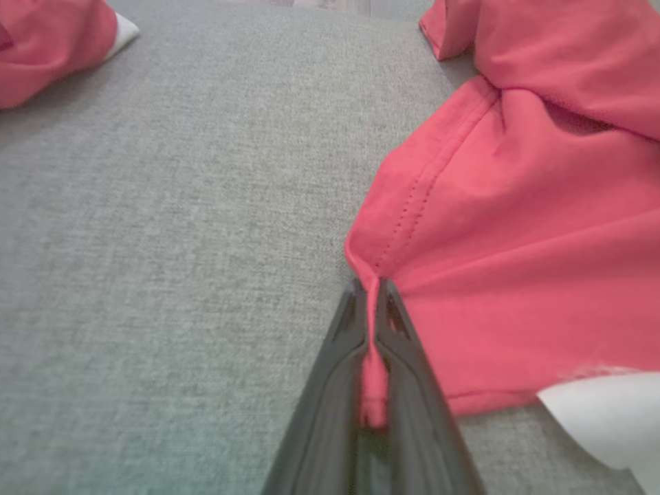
Can you tell me whether the surface at (577,416) or the surface at (199,293) is closer to the camera?
[A] the surface at (199,293)
[B] the surface at (577,416)
B
What is the distance between the camera and the garment at (583,240)?
[A] 10.1 cm
[B] 16.6 cm
A
Length of the straight line joining the surface at (27,389) and the garment at (583,240)?
[A] 15.9 cm
[B] 26.1 cm
A
What's the depth to the surface at (133,103)?
[A] 14.4 cm
[B] 6.8 cm
[C] 3.2 cm
A
